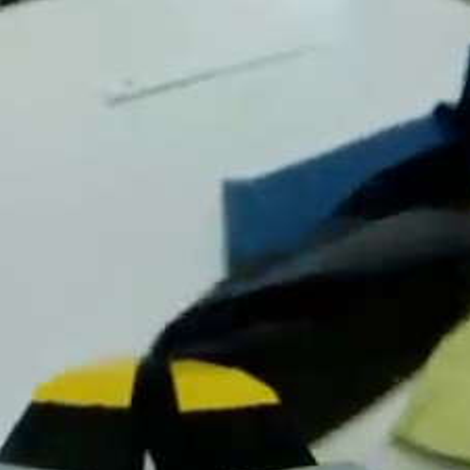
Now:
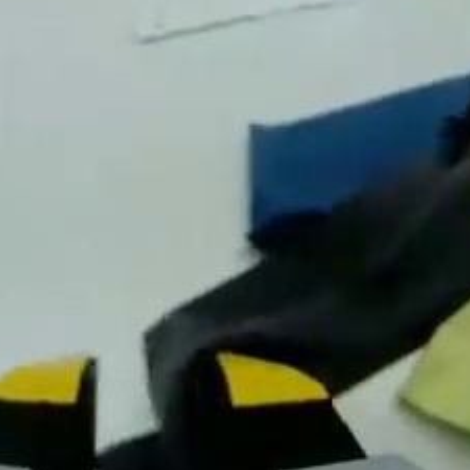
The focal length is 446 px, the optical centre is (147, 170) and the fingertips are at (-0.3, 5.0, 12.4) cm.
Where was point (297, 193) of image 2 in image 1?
[271, 243]
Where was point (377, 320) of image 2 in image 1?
[364, 354]
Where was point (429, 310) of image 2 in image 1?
[419, 340]
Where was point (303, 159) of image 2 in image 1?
[276, 210]
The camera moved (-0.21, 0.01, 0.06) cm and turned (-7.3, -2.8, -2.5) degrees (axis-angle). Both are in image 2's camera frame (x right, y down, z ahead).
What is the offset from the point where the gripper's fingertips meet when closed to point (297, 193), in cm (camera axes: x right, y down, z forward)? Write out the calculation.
Same point in image 1: (271, 243)
Lens distortion: small
Corrected for the turn = (271, 243) rotated by (7.3, 2.8, 2.5) degrees = (291, 192)
Parallax in x = 291 − 297 = -6 px, too small to triangulate
Depth ≈ 23.1 cm
Right of the camera ≈ 8.1 cm
Down from the camera ≈ 1.2 cm
Offset = (right, down, depth) − fingertips = (8.1, 1.2, 23.1) − (-0.3, 5.0, 12.4) = (8.4, -3.8, 10.7) cm
Would closing now pinch that exact spot? no
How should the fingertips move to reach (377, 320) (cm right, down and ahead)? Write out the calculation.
Same point in image 1: (364, 354)
Lens distortion: too large to triangulate
Depth ≈ 17.3 cm
Right of the camera ≈ 10.3 cm
Down from the camera ≈ 6.7 cm
Offset = (right, down, depth) − fingertips = (10.3, 6.7, 17.3) − (-0.3, 5.0, 12.4) = (10.6, 1.7, 4.9) cm
Would closing now pinch that exact spot? no
